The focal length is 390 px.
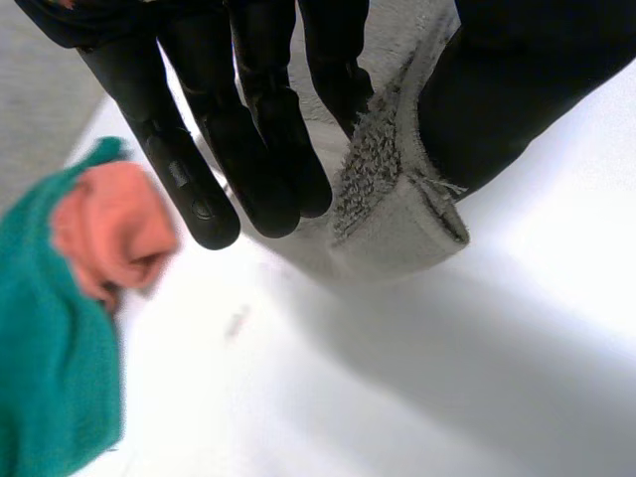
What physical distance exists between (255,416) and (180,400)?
74 millimetres

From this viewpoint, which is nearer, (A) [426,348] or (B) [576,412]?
(B) [576,412]

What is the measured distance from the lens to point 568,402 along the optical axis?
0.170 metres

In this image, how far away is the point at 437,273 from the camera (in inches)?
8.52

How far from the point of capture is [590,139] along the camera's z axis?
20.2 centimetres

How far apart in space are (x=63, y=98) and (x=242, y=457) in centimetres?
66.3

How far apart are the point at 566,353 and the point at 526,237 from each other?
5.9 cm

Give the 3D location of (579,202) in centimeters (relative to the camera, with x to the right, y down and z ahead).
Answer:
(13.1, -2.0, 19.4)

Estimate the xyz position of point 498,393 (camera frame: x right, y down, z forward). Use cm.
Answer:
(8.4, 7.1, 18.2)

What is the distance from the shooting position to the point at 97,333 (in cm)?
35.0

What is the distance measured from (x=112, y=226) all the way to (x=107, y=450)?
0.178 metres

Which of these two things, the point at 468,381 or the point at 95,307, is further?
the point at 95,307

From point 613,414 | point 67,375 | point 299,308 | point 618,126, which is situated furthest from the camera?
point 67,375

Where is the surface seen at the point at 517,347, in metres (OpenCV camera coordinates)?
(0.095, 0.051, 0.186)

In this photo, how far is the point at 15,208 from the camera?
447mm

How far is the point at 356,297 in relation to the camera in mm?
236

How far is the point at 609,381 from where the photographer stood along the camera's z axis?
0.547 feet

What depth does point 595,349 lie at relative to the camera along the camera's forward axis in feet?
0.565

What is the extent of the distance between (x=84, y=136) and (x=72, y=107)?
0.162 ft

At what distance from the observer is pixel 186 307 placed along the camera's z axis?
12.73 inches

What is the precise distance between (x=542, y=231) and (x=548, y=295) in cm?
3.3

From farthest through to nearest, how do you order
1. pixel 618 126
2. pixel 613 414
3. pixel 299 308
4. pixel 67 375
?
pixel 67 375
pixel 299 308
pixel 618 126
pixel 613 414

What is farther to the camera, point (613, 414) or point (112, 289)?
point (112, 289)
